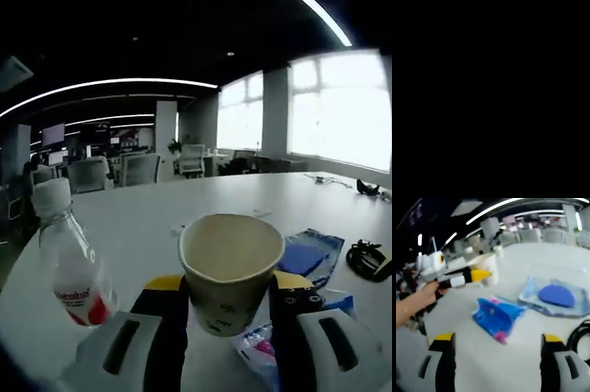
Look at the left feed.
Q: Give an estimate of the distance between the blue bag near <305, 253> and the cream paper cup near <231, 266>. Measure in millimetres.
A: I'd say 214 millimetres.
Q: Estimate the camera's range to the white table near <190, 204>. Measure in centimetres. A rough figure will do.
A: 58 centimetres or so.
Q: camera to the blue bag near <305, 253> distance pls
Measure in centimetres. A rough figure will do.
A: It's roughly 25 centimetres from the lens.
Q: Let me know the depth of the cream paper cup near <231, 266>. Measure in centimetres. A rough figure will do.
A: 13 centimetres or so.
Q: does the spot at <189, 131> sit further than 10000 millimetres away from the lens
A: No.
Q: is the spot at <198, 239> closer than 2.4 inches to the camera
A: No.
